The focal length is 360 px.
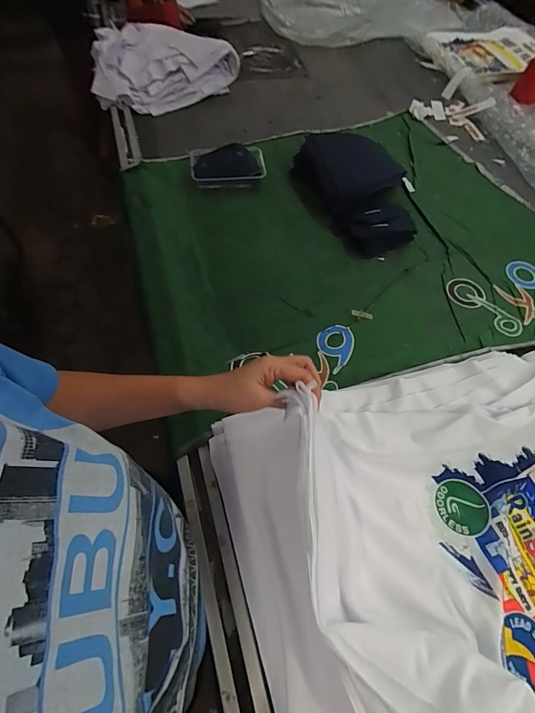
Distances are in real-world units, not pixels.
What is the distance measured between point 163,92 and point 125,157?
0.33m

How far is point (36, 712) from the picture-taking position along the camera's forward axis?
18.9 centimetres

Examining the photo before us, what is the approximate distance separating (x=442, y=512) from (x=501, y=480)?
0.312ft

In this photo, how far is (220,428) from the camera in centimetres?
54.7

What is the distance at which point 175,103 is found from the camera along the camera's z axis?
106.6 cm

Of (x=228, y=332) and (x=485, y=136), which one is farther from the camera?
(x=485, y=136)

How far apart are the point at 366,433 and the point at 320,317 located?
26.0 cm

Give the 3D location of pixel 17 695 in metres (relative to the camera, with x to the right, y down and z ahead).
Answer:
(-0.127, 0.172, 0.184)

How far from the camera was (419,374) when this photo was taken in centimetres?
56.3

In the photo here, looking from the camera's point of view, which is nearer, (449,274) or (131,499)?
(131,499)

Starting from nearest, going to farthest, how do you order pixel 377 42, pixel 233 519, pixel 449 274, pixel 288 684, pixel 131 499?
1. pixel 131 499
2. pixel 288 684
3. pixel 233 519
4. pixel 449 274
5. pixel 377 42

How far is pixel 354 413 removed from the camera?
0.52 meters

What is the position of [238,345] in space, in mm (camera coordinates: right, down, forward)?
(-54, -20, 668)

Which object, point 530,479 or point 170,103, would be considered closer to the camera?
point 530,479

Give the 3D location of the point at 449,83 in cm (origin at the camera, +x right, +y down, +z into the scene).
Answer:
(58.2, -87.0, 115.7)

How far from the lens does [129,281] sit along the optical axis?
1.62 meters

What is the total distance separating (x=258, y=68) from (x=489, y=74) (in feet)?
2.48

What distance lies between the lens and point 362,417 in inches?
20.05

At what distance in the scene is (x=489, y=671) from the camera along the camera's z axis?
352 mm

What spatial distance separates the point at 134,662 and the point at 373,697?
0.25m

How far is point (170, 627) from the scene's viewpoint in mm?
328

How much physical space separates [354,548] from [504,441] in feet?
0.92

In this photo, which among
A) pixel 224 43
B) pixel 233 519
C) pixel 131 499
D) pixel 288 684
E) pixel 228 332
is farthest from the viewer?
pixel 224 43
